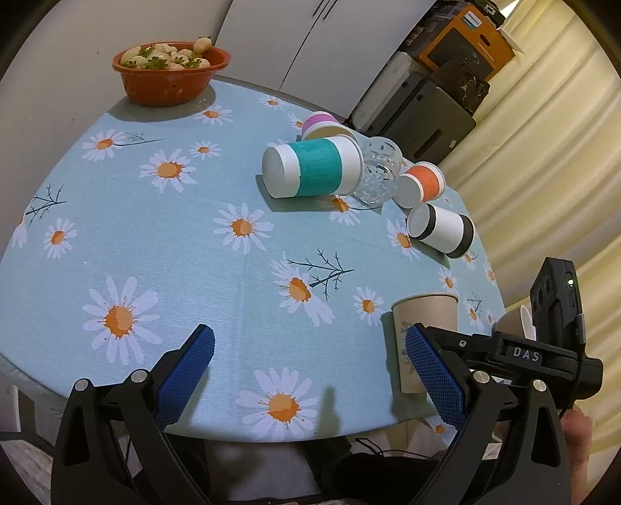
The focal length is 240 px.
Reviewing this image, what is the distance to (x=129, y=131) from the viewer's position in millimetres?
197

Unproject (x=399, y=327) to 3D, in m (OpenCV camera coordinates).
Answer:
(0.081, 0.062, 0.206)

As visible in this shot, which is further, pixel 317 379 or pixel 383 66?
pixel 383 66

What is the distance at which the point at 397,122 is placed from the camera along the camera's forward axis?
1025 mm

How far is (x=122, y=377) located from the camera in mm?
108

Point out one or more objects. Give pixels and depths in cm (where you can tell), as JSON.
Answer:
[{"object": "teal-banded cup", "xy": [310, 171], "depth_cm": 21.7}, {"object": "pink cup", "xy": [320, 122], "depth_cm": 26.2}, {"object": "orange cup", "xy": [420, 184], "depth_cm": 32.2}, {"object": "daisy tablecloth", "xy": [155, 232], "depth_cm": 16.7}, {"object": "clear cut glass", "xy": [380, 171]}, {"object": "curtain", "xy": [543, 155]}]

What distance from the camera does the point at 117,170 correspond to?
0.558 ft

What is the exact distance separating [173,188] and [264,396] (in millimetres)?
198

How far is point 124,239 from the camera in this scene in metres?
0.150

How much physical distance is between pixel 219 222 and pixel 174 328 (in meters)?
0.101

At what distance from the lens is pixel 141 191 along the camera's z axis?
6.93 inches

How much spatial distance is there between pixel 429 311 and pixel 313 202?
0.170 meters

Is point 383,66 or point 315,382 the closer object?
point 315,382

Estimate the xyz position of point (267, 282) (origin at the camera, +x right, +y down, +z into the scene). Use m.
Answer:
(-0.037, 0.018, 0.195)

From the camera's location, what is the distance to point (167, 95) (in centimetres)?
21.8

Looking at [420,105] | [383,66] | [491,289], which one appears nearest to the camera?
[491,289]

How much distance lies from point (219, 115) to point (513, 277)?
1075mm

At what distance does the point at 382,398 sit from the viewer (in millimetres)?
186
